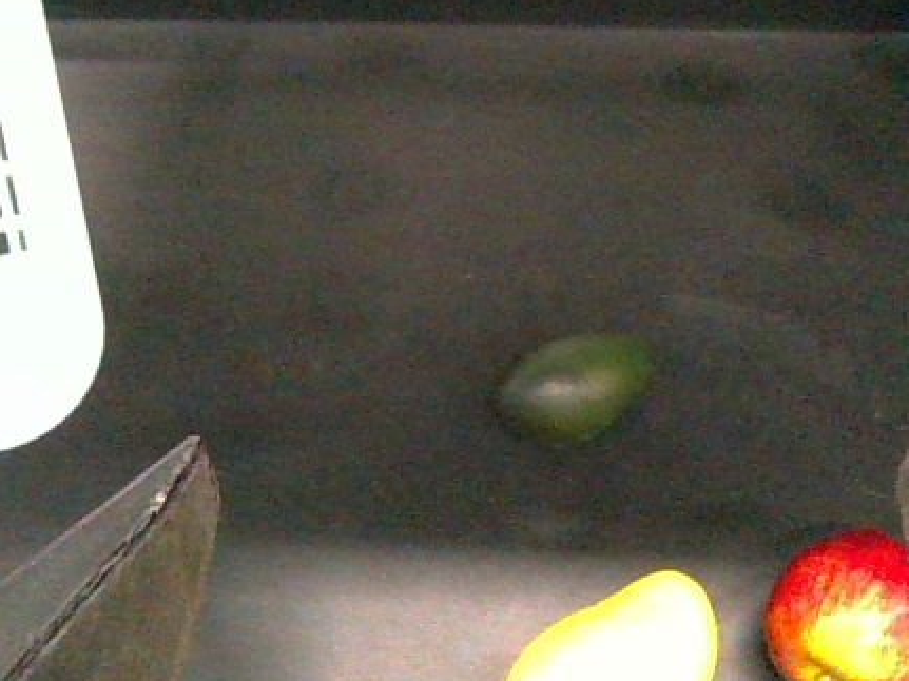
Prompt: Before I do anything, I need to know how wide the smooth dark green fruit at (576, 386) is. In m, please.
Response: 0.077

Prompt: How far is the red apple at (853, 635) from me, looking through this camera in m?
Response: 0.346

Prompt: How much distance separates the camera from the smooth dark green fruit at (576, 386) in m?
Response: 0.456

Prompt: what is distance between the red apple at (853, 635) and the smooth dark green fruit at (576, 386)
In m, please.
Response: 0.174

